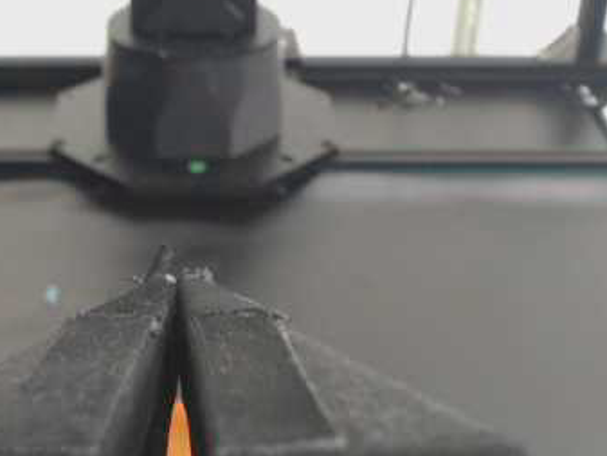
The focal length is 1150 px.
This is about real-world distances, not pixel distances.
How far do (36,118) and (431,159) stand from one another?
0.932ft

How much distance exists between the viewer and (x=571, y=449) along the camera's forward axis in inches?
20.61

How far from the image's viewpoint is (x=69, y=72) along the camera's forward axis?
0.87 metres

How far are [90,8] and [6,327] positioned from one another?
0.68 metres

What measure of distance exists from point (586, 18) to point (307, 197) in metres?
0.32

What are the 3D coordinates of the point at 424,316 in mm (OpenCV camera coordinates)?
(63, 47, 612)

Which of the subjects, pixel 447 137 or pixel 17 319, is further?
pixel 447 137

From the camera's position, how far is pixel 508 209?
722mm

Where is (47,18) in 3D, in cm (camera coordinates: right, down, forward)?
(-26.9, -22.1, 119.5)

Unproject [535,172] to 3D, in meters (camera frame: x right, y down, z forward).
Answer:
(0.152, -0.037, 0.771)

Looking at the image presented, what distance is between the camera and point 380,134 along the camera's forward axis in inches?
31.87

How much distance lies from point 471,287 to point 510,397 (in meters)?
0.10

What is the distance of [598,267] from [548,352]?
9.7 cm

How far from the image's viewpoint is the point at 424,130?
81.5cm

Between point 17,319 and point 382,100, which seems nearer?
point 17,319

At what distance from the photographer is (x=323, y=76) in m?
0.90

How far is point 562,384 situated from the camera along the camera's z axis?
0.56 m

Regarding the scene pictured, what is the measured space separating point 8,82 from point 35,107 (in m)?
0.05

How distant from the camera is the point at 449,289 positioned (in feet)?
2.09

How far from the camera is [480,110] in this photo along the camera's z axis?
85.2 cm
